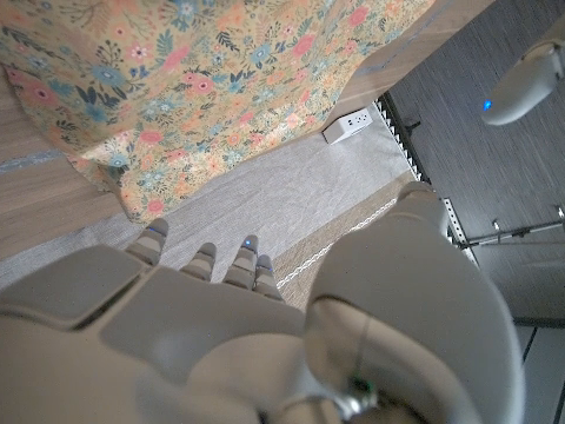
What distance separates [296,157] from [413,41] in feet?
1.12

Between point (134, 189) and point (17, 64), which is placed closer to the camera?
point (17, 64)

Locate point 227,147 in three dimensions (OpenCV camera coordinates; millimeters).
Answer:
(-80, -86, 380)

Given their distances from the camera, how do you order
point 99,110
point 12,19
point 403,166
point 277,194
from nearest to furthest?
point 12,19 < point 99,110 < point 277,194 < point 403,166

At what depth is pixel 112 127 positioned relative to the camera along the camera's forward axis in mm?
202

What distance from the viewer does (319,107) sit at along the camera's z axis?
1.472 feet

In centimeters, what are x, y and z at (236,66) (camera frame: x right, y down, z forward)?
(-4.0, -11.4, 22.4)

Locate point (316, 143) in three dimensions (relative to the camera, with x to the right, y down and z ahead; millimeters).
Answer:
(98, -188, 789)

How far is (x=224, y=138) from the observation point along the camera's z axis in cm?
35.9

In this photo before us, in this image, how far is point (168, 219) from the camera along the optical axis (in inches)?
21.06

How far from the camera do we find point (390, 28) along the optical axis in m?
0.35

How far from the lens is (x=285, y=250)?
63.9 cm

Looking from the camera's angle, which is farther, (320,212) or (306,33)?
(320,212)

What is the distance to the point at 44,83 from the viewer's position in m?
0.16

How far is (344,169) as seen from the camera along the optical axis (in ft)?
2.67

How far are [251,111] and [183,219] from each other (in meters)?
0.31

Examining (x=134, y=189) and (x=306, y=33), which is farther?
(x=134, y=189)

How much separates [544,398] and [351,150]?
5.068ft

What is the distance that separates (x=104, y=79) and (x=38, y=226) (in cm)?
32.9

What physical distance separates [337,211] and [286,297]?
27.6cm

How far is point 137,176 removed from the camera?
0.30 metres

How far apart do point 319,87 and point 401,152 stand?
67.2 centimetres

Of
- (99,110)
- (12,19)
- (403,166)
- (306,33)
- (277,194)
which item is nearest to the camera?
(12,19)
